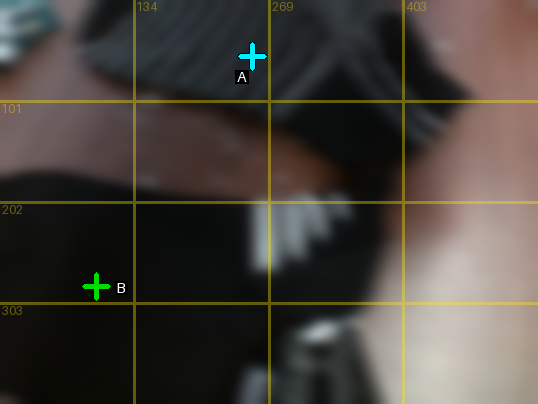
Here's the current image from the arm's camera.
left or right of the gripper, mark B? left
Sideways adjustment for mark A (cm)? 3.1 cm left
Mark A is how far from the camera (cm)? around 15.8 cm
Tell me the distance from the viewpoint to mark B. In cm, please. around 9.6 cm
